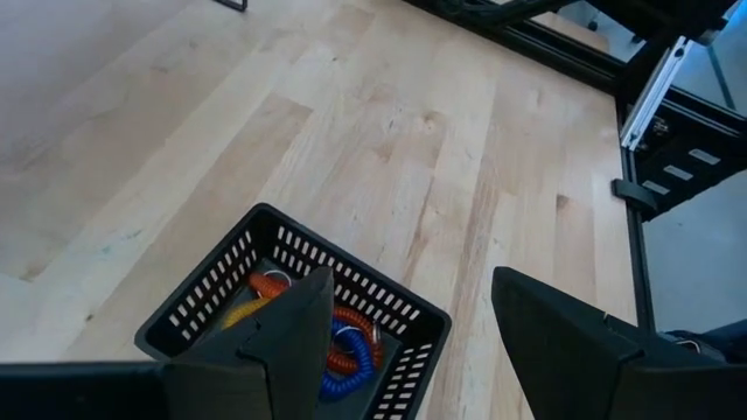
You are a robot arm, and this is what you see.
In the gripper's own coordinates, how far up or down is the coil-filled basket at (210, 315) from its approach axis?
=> You'd move 9.8 cm down.
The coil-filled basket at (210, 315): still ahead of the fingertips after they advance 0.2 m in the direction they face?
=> no
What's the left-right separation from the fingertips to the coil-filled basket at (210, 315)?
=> My estimate is 12.4 cm to the left.
